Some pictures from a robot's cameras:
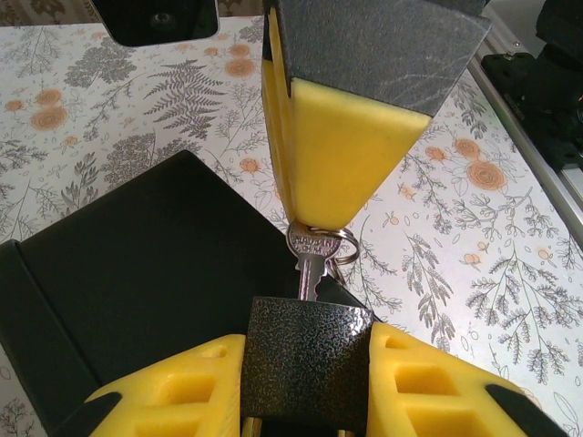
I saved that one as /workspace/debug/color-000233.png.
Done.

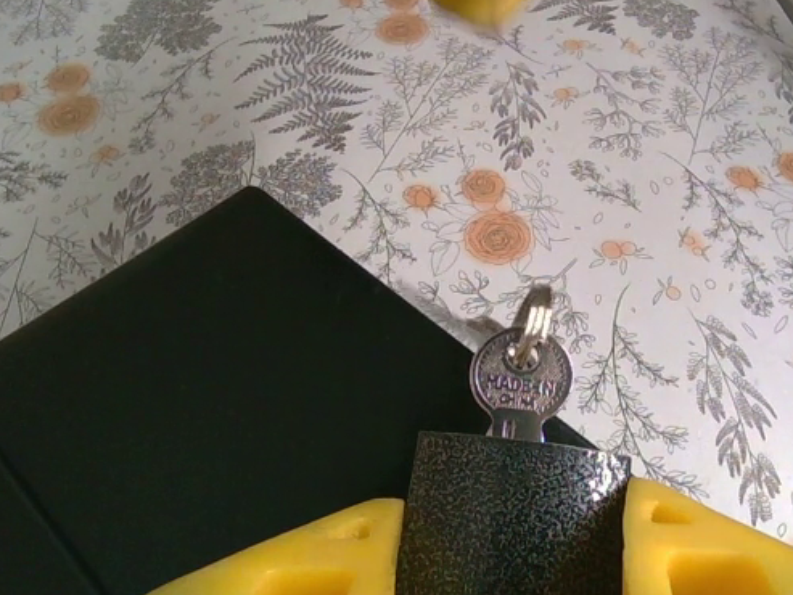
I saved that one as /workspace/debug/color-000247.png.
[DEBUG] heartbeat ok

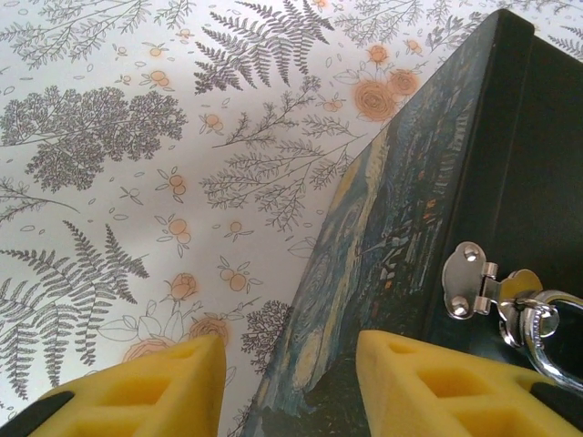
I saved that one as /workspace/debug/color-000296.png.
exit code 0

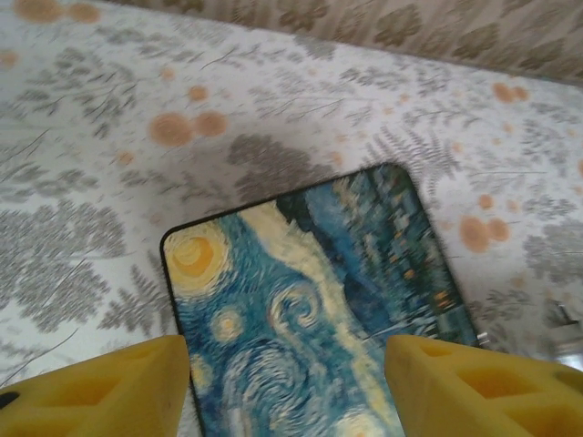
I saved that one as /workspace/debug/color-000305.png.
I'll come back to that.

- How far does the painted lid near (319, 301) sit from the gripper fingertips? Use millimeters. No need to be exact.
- That's about 139 millimetres.
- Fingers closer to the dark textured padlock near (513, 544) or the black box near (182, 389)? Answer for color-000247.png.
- The dark textured padlock — that one's closer.
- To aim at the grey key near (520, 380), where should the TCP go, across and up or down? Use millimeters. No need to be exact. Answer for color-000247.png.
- It needs 3 millimetres to the right and 17 millimetres up.
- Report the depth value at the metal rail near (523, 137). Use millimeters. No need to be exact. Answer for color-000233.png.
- Roughly 405 millimetres.
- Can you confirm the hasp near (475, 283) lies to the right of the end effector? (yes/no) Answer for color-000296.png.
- Yes.
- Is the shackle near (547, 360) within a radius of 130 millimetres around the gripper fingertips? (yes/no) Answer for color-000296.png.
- Yes.
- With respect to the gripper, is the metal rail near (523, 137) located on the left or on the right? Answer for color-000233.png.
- I'm going with right.
